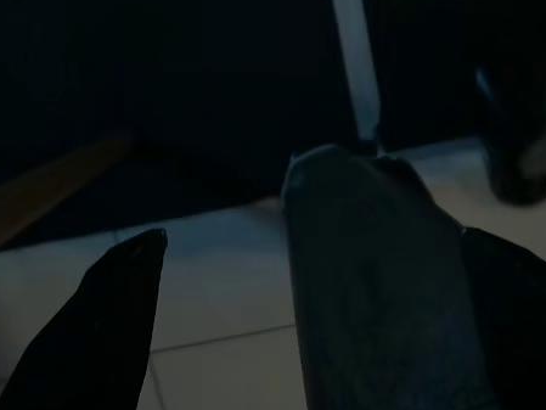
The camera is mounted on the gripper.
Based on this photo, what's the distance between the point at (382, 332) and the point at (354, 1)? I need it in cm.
48.7 cm
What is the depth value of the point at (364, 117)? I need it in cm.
55.9 cm
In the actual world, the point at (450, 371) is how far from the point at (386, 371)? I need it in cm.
1.5 cm
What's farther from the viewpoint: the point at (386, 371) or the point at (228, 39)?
the point at (228, 39)
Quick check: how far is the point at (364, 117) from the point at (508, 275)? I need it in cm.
48.7 cm
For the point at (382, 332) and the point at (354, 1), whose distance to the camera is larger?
the point at (354, 1)
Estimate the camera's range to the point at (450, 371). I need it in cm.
10.0 cm
